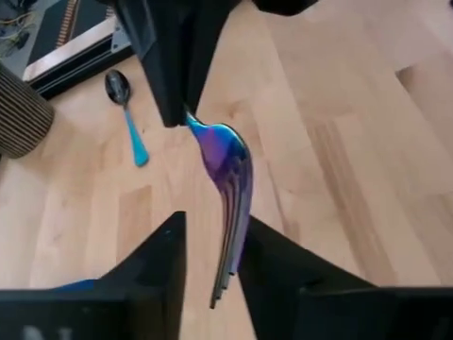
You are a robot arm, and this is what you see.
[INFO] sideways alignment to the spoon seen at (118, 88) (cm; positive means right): -12.2
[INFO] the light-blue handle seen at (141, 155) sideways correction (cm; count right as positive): -7.3
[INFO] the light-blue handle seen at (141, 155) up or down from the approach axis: down
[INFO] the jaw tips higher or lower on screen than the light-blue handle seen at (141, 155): lower
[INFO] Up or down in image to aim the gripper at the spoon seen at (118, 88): up
